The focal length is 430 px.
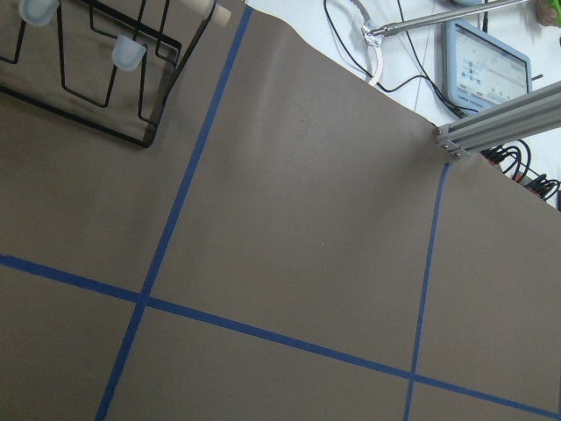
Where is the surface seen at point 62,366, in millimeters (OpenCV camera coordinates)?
(-240, 148, 406)

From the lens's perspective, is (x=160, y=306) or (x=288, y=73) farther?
(x=288, y=73)

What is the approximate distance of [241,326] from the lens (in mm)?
500

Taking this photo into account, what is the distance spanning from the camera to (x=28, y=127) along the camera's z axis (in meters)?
0.417

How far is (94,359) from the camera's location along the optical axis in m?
0.420

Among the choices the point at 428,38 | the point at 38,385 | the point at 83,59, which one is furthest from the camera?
the point at 428,38

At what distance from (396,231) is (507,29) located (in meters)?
0.949

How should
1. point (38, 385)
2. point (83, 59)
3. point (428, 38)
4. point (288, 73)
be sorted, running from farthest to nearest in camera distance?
point (428, 38), point (288, 73), point (83, 59), point (38, 385)

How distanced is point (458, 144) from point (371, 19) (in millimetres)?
404

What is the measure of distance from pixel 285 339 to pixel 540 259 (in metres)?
0.547

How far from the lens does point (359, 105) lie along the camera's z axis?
63.3cm

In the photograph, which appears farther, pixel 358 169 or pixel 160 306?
pixel 358 169

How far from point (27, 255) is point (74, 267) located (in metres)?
0.041

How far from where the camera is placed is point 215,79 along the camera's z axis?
1.718 ft

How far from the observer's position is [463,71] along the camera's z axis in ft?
3.535

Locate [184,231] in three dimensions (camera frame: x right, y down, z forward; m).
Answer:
(-0.146, 0.023, 0.481)

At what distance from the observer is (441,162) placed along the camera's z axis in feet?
2.311

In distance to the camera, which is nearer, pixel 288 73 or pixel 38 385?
pixel 38 385

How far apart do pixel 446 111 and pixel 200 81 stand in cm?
68.4

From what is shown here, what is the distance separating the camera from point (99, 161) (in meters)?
0.446

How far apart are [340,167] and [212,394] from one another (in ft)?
1.082

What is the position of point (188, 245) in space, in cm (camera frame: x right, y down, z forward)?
(-14.2, 3.8, 48.1)

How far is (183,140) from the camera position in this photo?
19.44 inches
